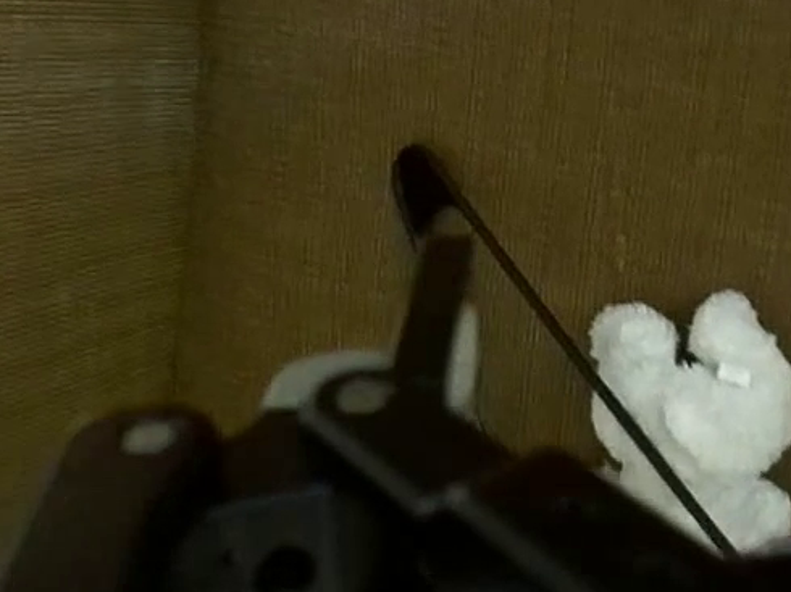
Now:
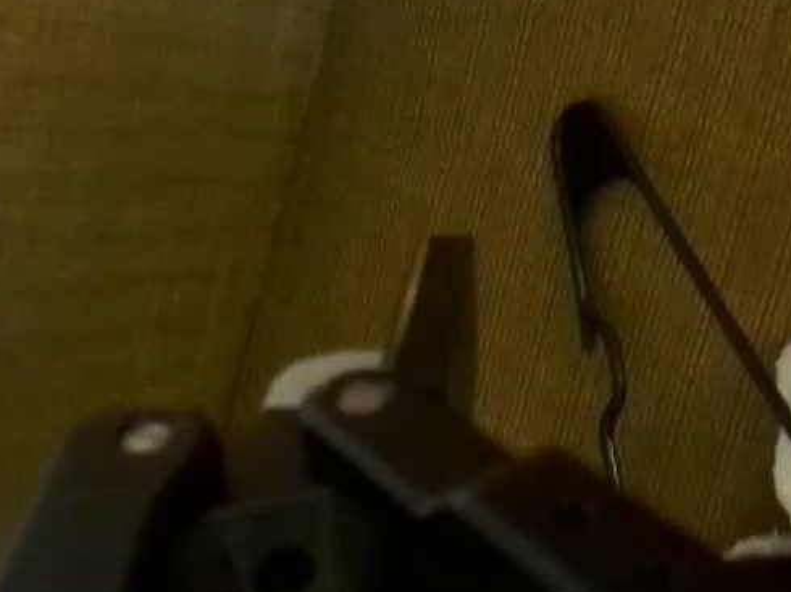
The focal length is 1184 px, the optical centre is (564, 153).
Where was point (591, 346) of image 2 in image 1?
hidden
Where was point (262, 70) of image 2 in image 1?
[144, 155]
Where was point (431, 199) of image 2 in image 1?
[303, 239]
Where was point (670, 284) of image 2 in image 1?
[502, 280]
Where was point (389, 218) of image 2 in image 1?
[272, 260]
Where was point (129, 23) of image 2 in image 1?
[26, 143]
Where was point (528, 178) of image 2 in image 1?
[378, 211]
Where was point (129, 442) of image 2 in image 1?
on the gripper
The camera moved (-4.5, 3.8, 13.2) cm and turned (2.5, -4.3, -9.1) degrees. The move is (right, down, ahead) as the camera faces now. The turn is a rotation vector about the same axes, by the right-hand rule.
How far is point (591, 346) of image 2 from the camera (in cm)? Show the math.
Same point in image 1: hidden, so can't triangulate
Depth ≈ 53.1 cm
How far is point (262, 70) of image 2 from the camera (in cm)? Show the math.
Same point in image 1: (144, 155)
Lens distortion: small
Corrected for the turn = (144, 155) rotated by (-2.5, 4.3, 9.1) degrees = (242, 148)
Parallax in y = 148 - 70 = 78 px
Pixels from centre = 148 - 153 = -5 px
Depth = (focal length * move down - pixels from centre * move ahead) / parallax = (1184 * 3.8 - (-5) * 13.2) / 78 = (4499.2 - (-66)) / 78 = 4565.2 / 78 = 58.5 cm
